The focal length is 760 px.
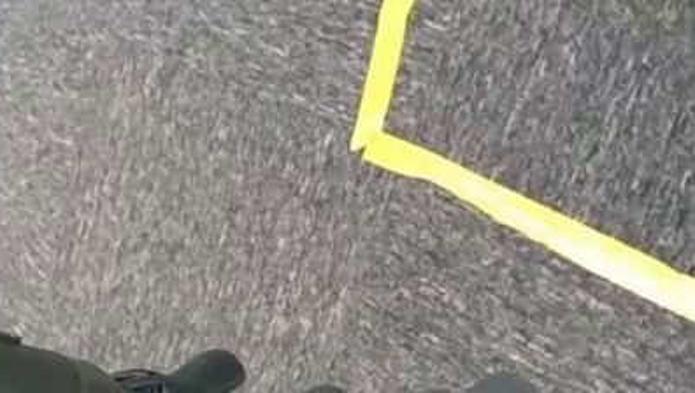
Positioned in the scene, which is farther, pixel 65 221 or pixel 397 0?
pixel 65 221

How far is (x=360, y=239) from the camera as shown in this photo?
1.904 ft

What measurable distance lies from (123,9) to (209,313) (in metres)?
0.310

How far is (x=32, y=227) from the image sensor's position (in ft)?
2.665

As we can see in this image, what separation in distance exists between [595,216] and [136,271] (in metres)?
0.434

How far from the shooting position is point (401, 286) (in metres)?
0.561

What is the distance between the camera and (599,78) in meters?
0.485

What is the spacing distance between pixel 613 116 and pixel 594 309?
0.400ft

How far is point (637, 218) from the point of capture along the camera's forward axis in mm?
472

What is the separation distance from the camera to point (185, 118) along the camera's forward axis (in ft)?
2.242

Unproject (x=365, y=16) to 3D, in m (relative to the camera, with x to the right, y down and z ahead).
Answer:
(0.013, -0.137, 0.579)

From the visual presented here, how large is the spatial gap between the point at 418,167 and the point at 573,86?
121mm

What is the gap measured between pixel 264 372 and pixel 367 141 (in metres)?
0.216

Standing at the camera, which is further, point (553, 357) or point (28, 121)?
point (28, 121)

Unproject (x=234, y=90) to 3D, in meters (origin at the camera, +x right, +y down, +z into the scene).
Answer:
(-0.099, -0.092, 0.651)

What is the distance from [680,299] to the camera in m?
0.458

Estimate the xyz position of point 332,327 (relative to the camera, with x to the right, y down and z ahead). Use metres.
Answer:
(-0.013, 0.103, 0.593)

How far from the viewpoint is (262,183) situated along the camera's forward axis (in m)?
0.635

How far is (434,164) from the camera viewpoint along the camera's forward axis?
1.796 feet

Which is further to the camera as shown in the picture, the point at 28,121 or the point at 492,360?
the point at 28,121

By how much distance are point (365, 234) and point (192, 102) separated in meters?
0.217
